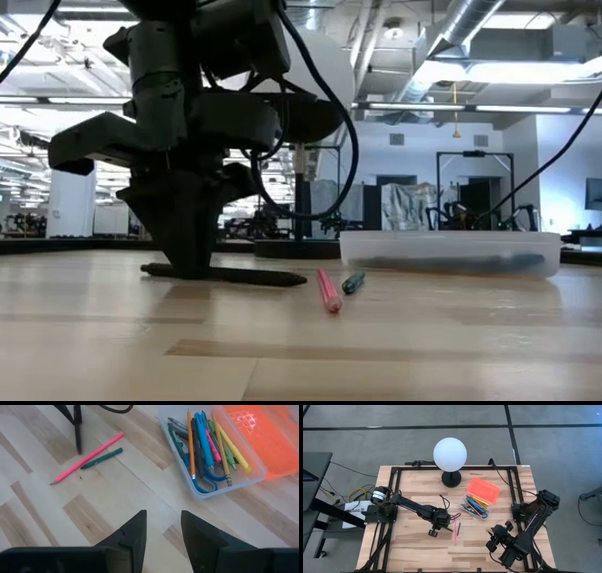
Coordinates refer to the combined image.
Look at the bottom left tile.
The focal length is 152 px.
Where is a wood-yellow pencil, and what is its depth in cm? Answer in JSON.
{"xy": [191, 442], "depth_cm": 29.7}
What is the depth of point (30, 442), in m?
0.311
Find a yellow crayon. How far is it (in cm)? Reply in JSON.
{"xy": [231, 444], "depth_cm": 29.2}
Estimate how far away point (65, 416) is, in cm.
31.9
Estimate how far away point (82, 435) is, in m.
0.323
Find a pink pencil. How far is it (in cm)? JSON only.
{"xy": [89, 457], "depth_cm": 29.8}
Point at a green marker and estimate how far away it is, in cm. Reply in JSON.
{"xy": [102, 458], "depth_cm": 29.6}
